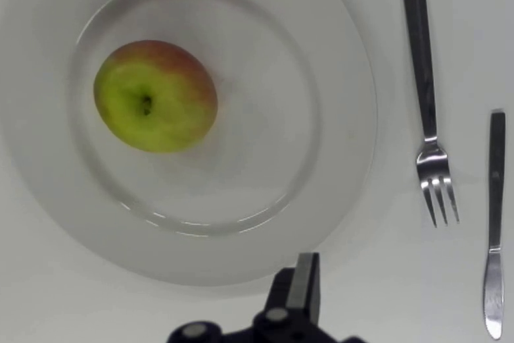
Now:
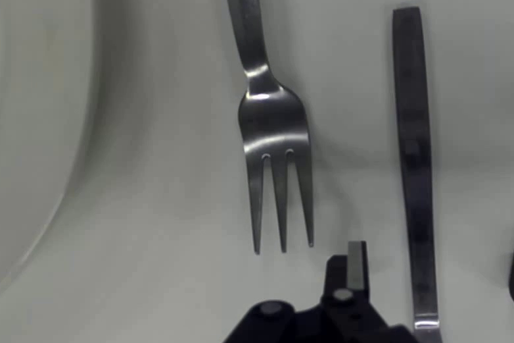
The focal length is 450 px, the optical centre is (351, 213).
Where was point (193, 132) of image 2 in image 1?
[393, 166]
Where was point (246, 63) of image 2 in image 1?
[426, 135]
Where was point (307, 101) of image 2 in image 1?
[449, 151]
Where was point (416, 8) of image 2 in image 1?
[503, 111]
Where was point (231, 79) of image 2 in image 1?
[414, 142]
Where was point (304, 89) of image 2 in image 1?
[448, 146]
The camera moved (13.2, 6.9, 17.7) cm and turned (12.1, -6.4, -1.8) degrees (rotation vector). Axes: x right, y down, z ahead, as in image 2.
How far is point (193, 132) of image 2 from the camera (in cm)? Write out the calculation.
Same point in image 1: (393, 166)
Lens distortion: small
With the camera's turn undone = (393, 166) rotated by (-12.1, 6.4, 1.8) degrees = (445, 264)
Parallax in x = 445 - 193 = 252 px
Pixels from centre = 445 - 351 = 94 px
Depth = (focal length * move right - pixels from centre * move ahead) / parallax = (450 * 13.2 - 94 * 17.7) / 252 = (5940 - 1663.8) / 252 = 4276.2 / 252 = 17.0 cm
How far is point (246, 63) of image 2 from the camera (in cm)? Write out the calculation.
Same point in image 1: (426, 135)
Lens distortion: small
With the camera's turn undone = (426, 135) rotated by (-12.1, 6.4, 1.8) degrees = (479, 233)
Parallax in x = 479 - 246 = 233 px
Pixels from centre = 479 - 351 = 128 px
Depth = (focal length * move right - pixels from centre * move ahead) / parallax = (450 * 13.2 - 128 * 17.7) / 233 = (5940 - 2265.6) / 233 = 3674.4 / 233 = 15.8 cm
